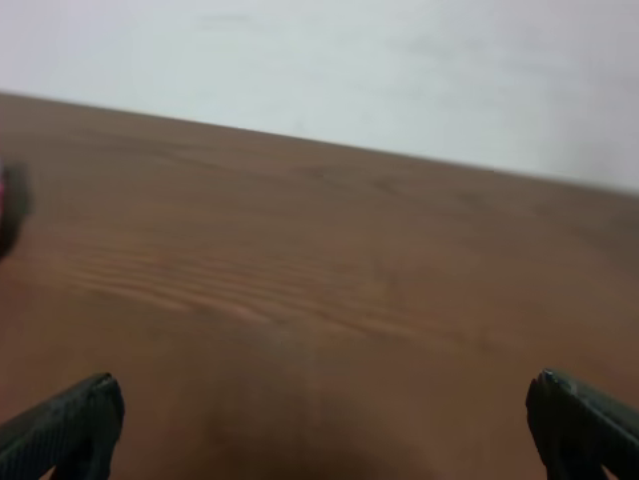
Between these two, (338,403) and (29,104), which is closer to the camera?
(338,403)

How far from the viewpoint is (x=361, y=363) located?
0.31 metres

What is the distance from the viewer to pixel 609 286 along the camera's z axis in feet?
1.38

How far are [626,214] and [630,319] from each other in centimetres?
23.6

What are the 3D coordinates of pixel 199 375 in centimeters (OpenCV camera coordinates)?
(-7.8, 8.8, 28.2)

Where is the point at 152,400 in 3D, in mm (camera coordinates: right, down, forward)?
(-102, 98, 263)

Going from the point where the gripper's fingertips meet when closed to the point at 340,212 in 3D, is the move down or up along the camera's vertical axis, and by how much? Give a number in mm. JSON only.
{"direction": "up", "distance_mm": 63}

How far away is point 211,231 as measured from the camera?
1.343ft

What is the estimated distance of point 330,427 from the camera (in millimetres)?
264

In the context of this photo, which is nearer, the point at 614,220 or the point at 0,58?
the point at 614,220

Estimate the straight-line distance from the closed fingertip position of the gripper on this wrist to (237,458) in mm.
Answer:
177

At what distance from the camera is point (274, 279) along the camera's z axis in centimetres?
36.6

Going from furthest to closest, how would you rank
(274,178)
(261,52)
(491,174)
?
1. (491,174)
2. (261,52)
3. (274,178)

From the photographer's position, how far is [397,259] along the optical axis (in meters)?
0.41

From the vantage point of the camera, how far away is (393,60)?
54.6 centimetres

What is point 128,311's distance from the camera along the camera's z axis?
0.32m

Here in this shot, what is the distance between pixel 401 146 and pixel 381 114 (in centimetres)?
5.4

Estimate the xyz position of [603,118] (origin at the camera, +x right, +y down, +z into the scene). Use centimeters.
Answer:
(37.6, -16.1, 56.0)

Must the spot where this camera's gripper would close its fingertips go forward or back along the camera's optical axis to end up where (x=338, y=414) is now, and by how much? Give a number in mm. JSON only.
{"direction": "forward", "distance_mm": 177}

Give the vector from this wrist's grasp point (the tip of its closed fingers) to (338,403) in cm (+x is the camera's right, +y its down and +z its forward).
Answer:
(1.2, 7.1, 18.3)

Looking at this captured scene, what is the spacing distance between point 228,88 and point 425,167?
28.8 centimetres

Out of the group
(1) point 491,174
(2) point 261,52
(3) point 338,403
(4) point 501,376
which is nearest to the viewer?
(3) point 338,403

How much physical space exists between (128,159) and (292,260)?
0.25 meters

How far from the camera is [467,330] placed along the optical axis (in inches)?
13.62

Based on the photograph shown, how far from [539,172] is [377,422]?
48.5 centimetres

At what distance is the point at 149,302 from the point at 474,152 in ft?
1.55

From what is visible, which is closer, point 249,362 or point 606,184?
point 249,362
